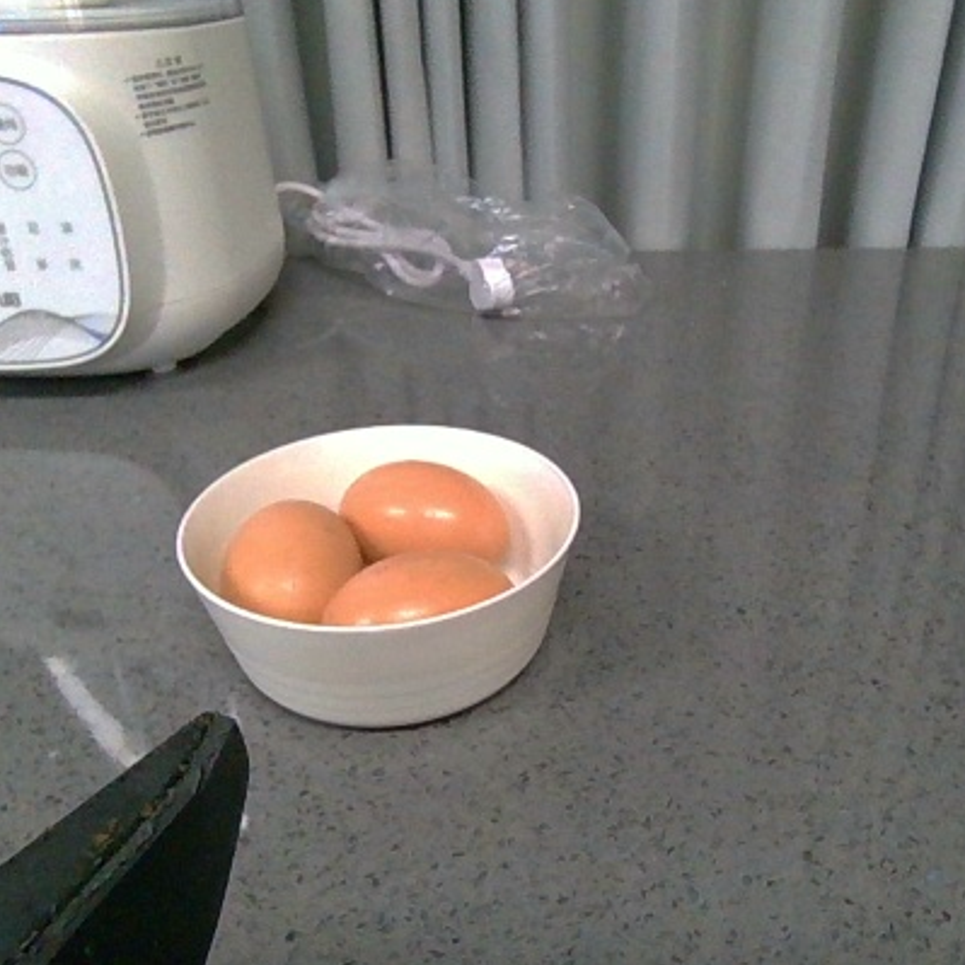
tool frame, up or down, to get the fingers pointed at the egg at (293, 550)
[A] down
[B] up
A
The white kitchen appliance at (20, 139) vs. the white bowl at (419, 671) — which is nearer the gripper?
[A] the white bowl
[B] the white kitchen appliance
A
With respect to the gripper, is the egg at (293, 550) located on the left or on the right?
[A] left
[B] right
A
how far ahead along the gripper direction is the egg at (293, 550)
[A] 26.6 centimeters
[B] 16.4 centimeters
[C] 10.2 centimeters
B
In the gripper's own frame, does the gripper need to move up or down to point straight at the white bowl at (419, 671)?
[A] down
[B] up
A
